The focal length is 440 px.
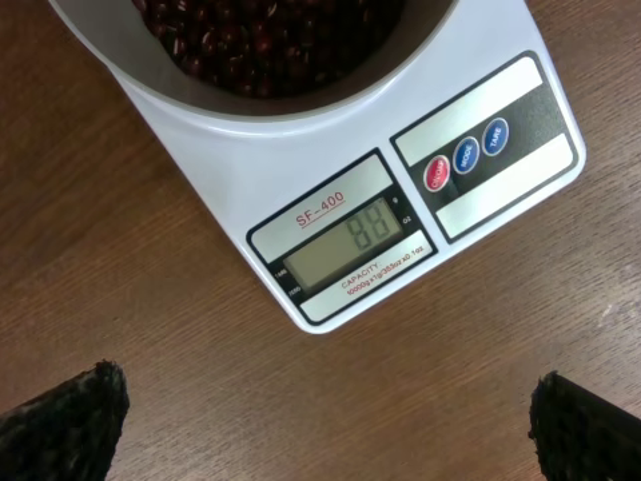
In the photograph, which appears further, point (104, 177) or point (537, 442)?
point (104, 177)

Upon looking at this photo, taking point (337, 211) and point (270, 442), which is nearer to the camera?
point (337, 211)

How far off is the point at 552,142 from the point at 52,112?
0.224 m

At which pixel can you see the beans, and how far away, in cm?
(257, 39), 14.7 cm

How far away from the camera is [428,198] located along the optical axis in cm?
18.9

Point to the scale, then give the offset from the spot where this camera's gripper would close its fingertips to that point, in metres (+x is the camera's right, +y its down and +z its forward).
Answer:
(497, 201), offset (0.076, -0.052, 0.095)

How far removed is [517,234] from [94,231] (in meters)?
0.206

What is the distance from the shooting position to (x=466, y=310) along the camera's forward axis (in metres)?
0.218

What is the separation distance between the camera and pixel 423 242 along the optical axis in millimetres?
195

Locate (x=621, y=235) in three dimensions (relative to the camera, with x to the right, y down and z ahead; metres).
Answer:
(0.151, -0.002, 0.209)

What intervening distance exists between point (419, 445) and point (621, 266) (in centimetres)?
14.1

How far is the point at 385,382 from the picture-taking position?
0.227m

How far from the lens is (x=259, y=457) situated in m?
0.236

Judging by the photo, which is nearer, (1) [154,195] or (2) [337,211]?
(2) [337,211]

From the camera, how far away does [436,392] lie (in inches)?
8.96

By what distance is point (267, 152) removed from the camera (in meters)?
0.179

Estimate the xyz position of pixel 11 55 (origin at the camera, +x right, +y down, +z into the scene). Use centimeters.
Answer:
(-13.7, -8.2, 19.6)

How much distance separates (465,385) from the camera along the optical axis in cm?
22.7

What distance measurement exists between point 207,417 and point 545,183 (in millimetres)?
204

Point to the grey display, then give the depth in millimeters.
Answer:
(358,247), 194 millimeters
